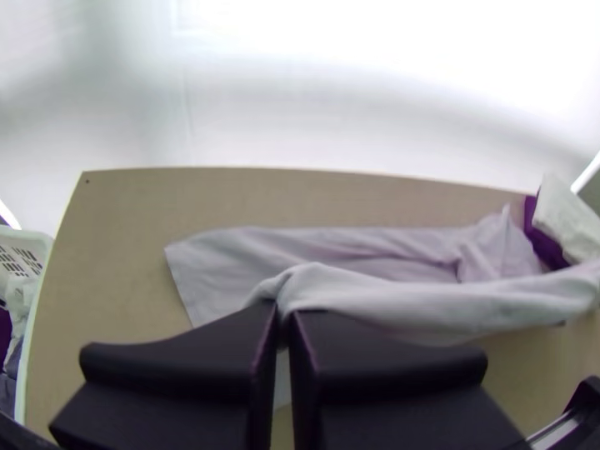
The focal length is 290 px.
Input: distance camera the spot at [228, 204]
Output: 40.7 cm
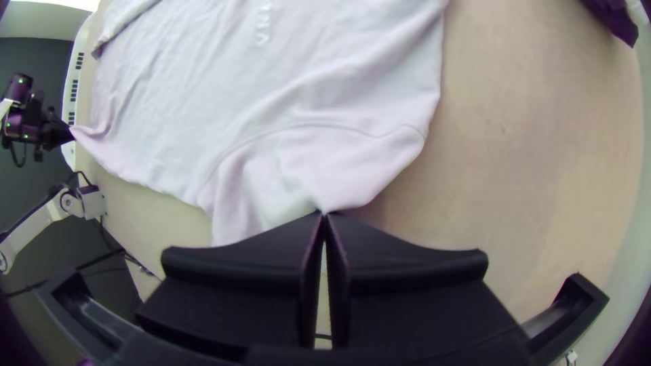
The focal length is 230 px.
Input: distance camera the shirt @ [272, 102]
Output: 17.9 cm
